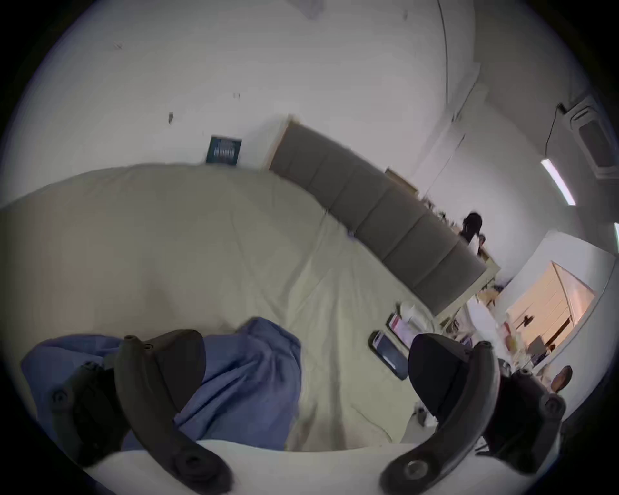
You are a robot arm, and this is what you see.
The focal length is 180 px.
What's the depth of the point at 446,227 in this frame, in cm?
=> Close to 54.1 cm.
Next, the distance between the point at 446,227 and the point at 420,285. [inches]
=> That's roughly 9.3 in.
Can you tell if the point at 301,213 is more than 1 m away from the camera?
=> no
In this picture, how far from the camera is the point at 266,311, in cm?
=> About 34.0 cm.
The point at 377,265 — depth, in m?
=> Close to 0.677 m.
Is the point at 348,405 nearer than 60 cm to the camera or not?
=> yes
